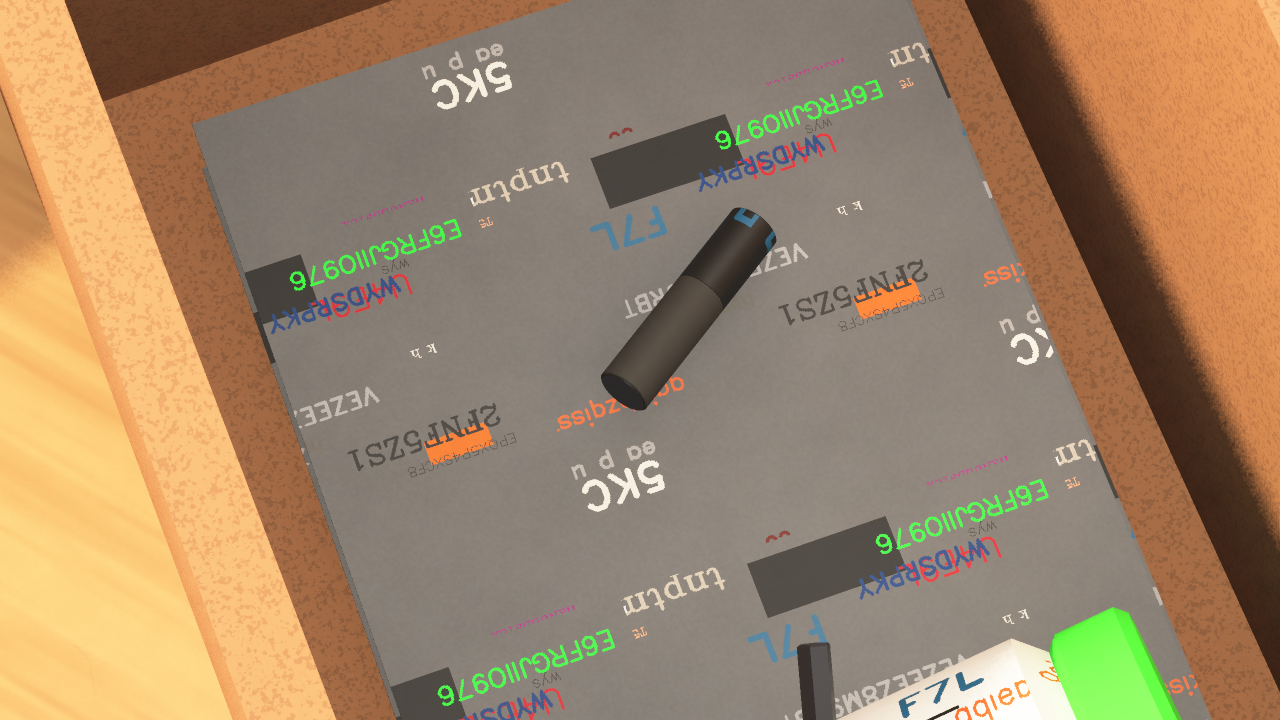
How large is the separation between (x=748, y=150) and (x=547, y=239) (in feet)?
0.14

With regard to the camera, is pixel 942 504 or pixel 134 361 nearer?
pixel 134 361

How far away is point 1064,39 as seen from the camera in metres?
0.77

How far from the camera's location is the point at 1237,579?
0.79 metres

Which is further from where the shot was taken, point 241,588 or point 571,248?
point 571,248

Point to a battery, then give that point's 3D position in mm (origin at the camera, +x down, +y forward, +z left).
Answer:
[688, 309], at (-9, 771, -9)

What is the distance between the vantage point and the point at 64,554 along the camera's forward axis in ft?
2.61

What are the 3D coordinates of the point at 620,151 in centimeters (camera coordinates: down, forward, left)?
(-4.0, 79.6, 0.4)

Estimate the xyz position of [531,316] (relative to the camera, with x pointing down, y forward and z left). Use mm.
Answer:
(-8, 785, 21)

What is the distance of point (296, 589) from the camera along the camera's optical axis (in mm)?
791

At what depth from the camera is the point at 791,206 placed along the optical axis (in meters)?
0.79

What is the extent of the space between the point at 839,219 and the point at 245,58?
12.7 cm

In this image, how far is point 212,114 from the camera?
823 millimetres

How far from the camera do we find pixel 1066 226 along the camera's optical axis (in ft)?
2.68

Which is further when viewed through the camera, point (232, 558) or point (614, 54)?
point (614, 54)

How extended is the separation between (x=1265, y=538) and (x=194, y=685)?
0.20 metres

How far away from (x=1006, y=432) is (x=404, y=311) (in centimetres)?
11.6

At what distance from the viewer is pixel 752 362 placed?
0.78 metres
